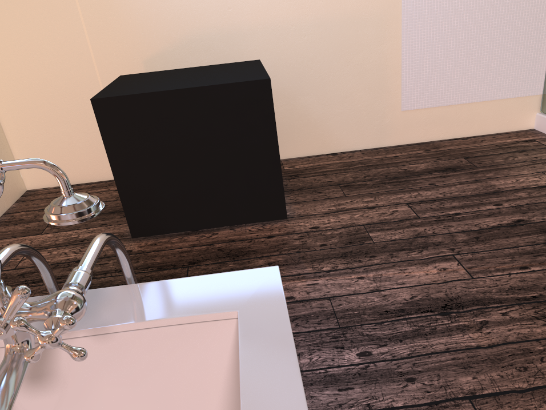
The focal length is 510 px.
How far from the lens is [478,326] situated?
181cm

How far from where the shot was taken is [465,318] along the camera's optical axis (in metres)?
1.85

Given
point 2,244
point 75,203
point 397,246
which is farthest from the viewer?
point 2,244

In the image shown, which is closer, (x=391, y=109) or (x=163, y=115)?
(x=163, y=115)

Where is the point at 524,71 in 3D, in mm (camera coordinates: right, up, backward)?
(1830, 969, -3716)

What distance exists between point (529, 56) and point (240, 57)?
208 cm

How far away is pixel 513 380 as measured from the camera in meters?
1.56

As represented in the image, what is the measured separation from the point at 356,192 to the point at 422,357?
1498mm

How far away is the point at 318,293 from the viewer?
211 centimetres

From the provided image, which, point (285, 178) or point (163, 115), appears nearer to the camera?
point (163, 115)

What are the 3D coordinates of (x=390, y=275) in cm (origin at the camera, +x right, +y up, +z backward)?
(51, -30, -218)

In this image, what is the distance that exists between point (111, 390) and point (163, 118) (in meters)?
1.79

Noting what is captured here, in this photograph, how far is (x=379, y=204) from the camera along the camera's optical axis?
2.88 m

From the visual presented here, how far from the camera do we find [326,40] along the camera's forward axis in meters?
3.52

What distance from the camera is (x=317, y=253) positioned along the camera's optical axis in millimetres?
2420

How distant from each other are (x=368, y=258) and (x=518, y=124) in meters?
2.28

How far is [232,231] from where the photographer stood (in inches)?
108

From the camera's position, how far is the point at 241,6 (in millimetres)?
3389

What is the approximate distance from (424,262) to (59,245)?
6.39 feet

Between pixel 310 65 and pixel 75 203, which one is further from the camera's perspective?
pixel 310 65

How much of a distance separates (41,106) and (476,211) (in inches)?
114

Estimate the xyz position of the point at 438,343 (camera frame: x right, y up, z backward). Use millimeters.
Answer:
(578, -484, -1744)

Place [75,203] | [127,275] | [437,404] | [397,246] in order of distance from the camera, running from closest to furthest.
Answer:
[75,203]
[127,275]
[437,404]
[397,246]
